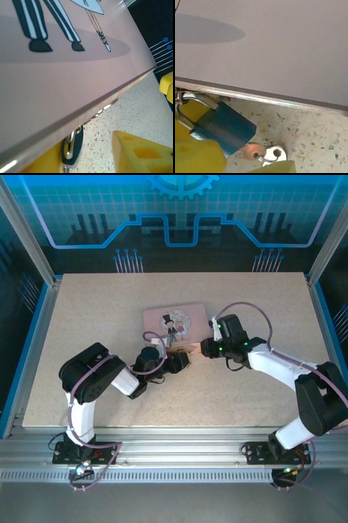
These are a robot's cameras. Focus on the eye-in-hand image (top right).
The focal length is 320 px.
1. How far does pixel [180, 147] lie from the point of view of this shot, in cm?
14.2
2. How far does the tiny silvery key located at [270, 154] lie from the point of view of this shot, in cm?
19.9
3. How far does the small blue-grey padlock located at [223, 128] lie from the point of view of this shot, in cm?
17.7
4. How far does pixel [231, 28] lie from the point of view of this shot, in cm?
13.5
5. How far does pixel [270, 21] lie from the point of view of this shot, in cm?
12.7
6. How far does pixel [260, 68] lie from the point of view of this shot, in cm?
12.8
